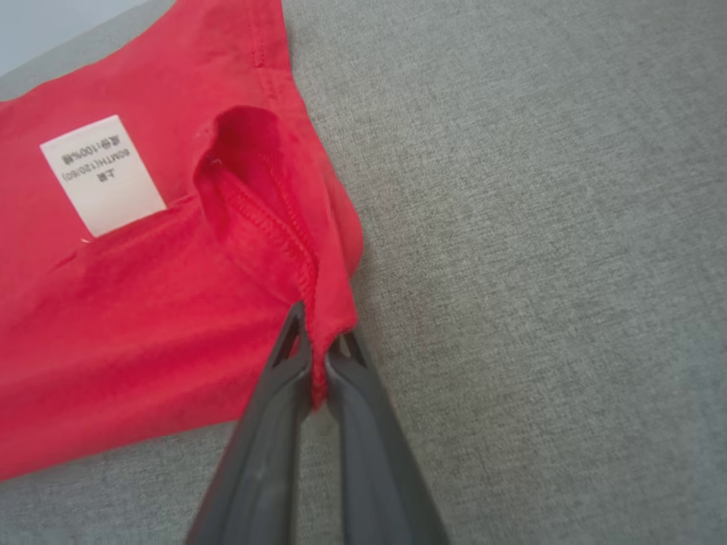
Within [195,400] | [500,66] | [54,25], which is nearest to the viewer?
[195,400]

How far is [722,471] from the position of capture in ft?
0.300

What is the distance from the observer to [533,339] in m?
0.108

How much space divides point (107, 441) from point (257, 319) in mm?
68

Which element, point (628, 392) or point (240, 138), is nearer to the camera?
point (628, 392)

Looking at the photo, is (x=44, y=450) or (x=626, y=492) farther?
(x=44, y=450)

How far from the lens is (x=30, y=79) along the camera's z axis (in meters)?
0.231

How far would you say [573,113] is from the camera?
138mm

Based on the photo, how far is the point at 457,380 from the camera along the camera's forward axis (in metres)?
0.107

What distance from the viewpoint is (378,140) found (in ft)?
0.483

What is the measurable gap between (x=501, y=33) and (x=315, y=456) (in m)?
0.183

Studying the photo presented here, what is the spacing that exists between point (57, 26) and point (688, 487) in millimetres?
666

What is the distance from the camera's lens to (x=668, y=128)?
12.8cm

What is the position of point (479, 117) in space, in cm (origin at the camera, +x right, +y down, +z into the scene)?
(4.4, -5.9, 14.4)

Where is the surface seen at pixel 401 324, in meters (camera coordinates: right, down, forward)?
(0.012, 0.016, 0.116)

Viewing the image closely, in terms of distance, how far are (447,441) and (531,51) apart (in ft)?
0.504

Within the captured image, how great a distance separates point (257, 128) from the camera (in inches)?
5.11

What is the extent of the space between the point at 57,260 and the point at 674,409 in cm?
21.8

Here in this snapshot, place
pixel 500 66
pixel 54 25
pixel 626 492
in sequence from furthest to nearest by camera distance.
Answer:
1. pixel 54 25
2. pixel 500 66
3. pixel 626 492

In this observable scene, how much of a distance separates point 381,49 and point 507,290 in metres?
0.128

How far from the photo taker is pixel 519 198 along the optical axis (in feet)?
0.416

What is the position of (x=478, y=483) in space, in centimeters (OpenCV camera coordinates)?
(2.9, 5.4, 9.7)
